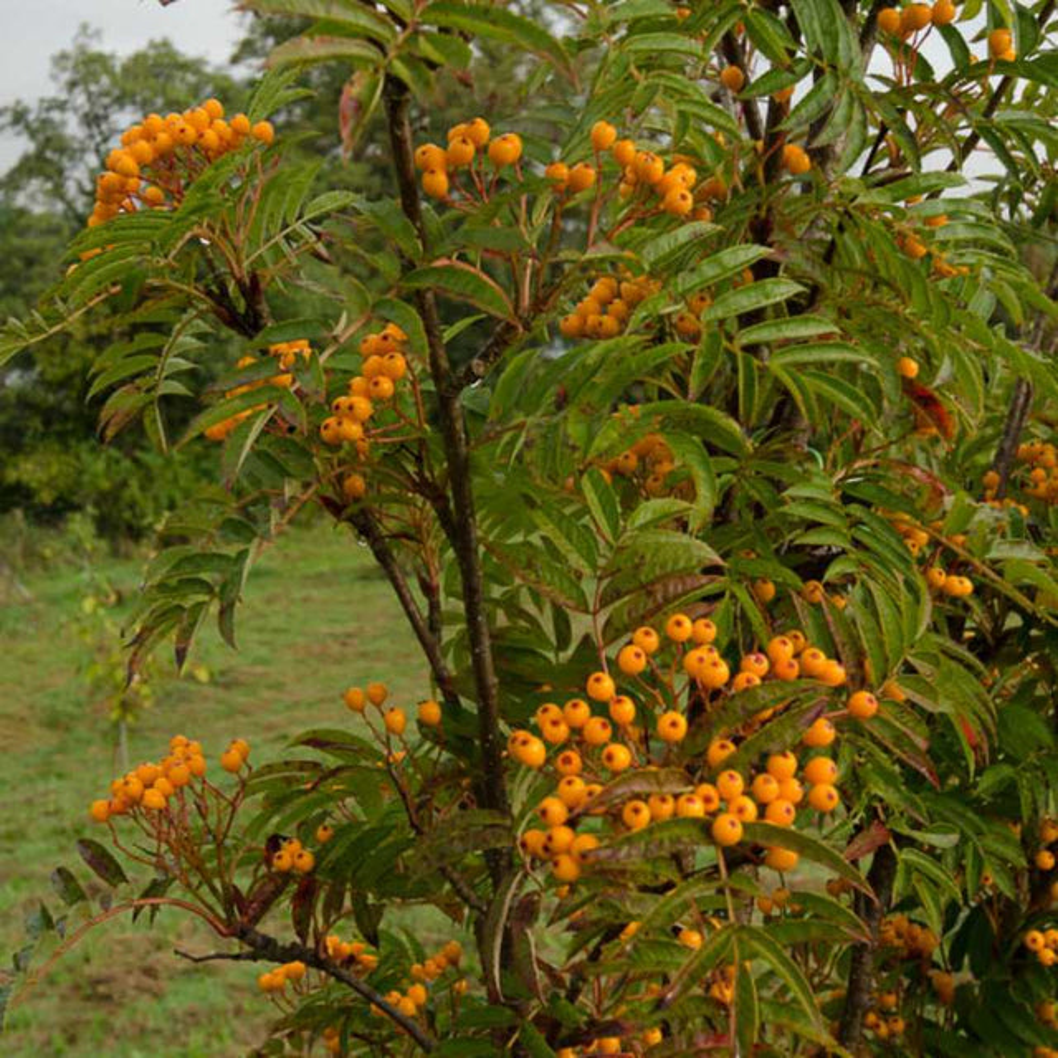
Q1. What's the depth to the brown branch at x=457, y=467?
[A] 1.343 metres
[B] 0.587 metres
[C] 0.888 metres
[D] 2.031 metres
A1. [B]

